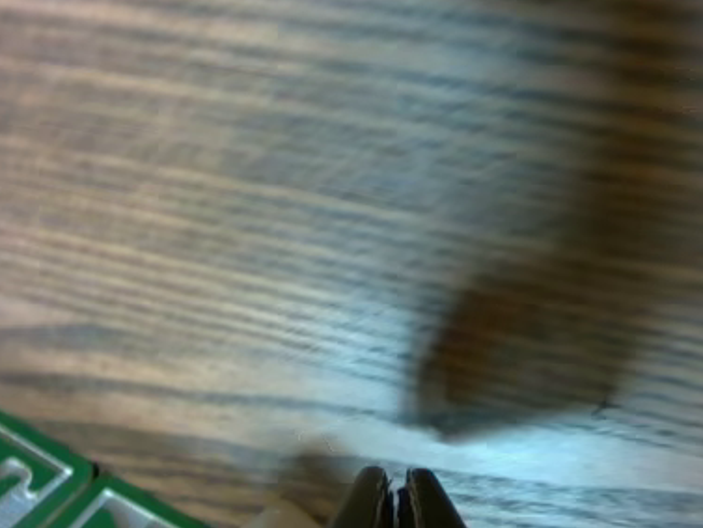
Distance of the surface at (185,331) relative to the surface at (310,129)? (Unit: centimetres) About 4.6 cm.
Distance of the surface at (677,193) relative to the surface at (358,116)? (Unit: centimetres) About 4.5 cm.
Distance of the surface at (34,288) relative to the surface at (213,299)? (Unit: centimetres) About 4.0 cm.
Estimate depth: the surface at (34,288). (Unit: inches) Roughly 4.8 in from the viewpoint.
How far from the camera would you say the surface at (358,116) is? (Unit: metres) About 0.087 m from the camera.
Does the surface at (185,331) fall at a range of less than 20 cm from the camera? Yes.
